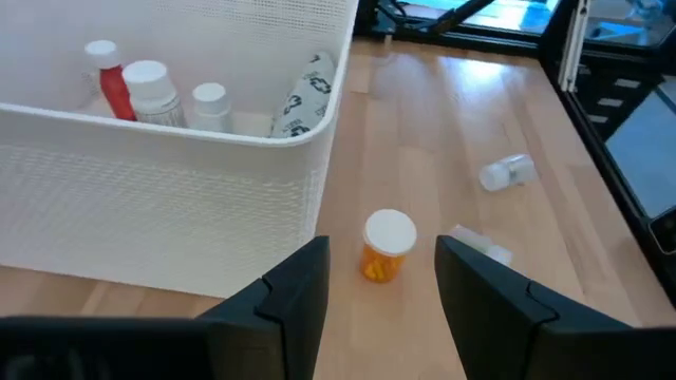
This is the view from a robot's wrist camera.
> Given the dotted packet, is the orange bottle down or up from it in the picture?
Down
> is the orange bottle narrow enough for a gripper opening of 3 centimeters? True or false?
False
